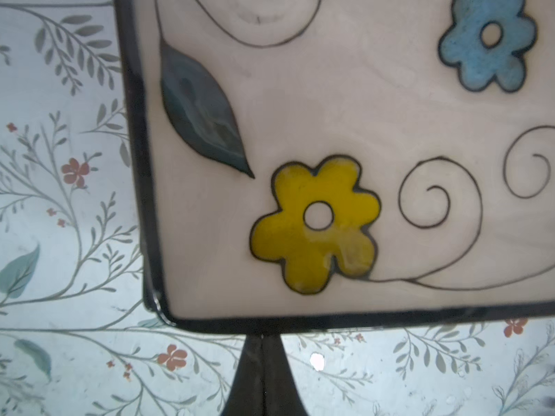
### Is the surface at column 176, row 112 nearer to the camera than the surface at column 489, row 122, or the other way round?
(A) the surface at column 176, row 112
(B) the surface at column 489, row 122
(A) the surface at column 176, row 112

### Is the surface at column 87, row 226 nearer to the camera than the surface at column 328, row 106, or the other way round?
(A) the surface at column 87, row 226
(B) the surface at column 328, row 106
(B) the surface at column 328, row 106

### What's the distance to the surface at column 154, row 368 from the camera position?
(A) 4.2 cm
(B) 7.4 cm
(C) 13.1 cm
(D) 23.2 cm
(C) 13.1 cm

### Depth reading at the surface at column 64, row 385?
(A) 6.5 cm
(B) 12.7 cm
(B) 12.7 cm

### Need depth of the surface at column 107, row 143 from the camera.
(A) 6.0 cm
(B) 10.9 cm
(B) 10.9 cm

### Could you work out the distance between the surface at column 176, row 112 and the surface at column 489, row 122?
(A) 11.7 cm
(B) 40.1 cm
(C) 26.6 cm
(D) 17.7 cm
(A) 11.7 cm

